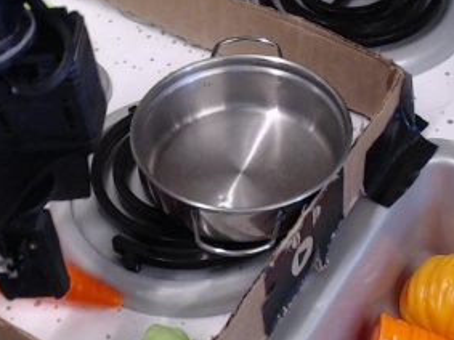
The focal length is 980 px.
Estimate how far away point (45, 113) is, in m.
0.346
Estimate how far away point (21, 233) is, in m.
0.352
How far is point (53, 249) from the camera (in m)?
0.368
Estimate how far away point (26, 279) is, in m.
0.385
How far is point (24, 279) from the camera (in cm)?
38.5
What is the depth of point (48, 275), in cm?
36.9
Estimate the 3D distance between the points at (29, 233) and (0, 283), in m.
0.037
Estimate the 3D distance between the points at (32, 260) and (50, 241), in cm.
1.0
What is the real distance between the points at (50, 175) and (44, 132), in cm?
7.6
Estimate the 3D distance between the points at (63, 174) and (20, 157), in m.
0.067
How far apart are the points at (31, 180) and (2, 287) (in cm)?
5.5
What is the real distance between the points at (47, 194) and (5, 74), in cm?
11.0
